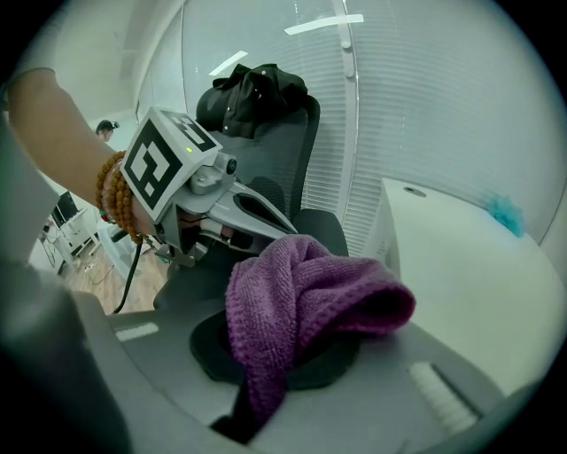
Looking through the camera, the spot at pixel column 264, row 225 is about 14 cm away.
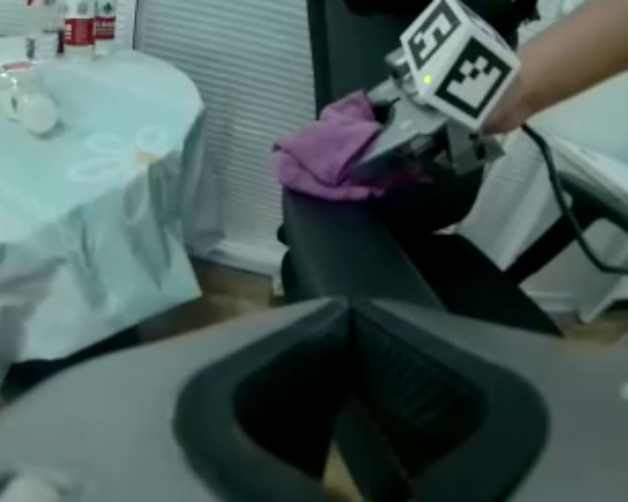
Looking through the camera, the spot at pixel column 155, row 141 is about 33 cm away.
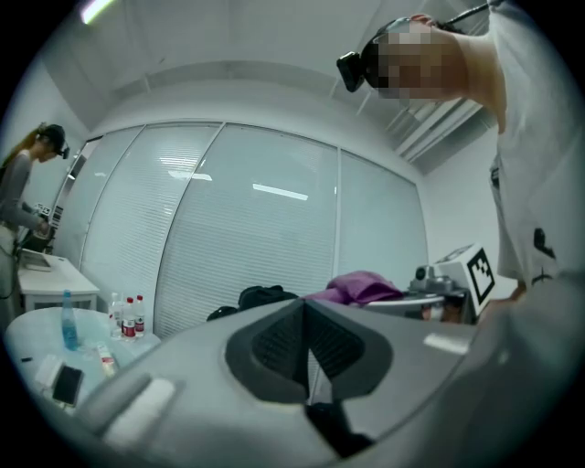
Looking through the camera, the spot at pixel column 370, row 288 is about 13 cm away.
